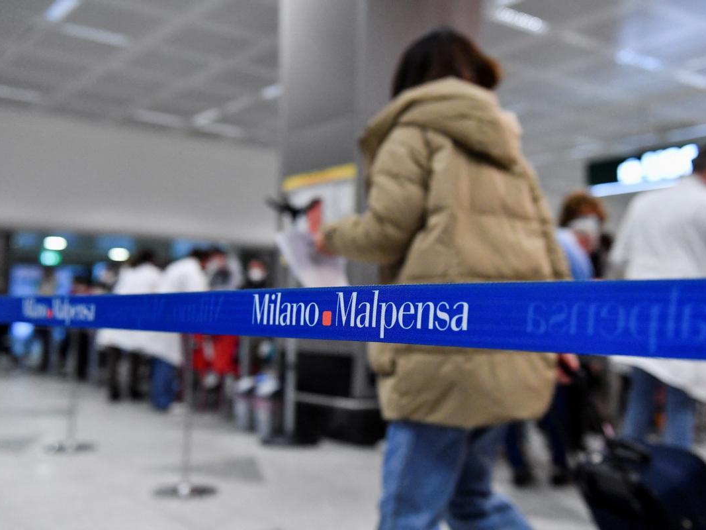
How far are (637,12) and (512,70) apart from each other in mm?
1881

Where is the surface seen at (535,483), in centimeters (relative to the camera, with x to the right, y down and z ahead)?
(90, 107, 336)

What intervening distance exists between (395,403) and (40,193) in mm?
10519

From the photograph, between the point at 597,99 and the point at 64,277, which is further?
the point at 64,277

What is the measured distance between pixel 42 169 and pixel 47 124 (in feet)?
2.29

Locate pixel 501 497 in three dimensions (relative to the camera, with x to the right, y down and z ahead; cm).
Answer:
(36, 57, 168)

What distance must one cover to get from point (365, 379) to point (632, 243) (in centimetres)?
195

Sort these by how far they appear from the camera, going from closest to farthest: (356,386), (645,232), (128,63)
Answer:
(645,232) < (356,386) < (128,63)

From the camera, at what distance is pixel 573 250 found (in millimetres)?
3020

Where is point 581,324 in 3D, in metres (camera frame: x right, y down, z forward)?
(0.25, 0.07, 0.75)

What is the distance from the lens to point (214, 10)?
660 centimetres

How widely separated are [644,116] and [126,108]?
7664mm

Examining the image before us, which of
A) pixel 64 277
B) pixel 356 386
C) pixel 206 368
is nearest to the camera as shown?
pixel 356 386

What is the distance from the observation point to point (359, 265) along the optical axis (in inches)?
174

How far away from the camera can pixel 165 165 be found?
38.4ft

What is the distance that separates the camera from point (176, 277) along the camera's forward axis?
5.31 meters

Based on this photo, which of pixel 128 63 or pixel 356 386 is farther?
pixel 128 63

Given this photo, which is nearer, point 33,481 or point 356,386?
point 33,481

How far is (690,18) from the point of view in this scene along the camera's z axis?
21.7ft

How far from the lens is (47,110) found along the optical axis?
10495mm

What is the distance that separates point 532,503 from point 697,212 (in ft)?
4.57

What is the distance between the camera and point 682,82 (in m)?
8.60

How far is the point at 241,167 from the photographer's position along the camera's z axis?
41.0 feet
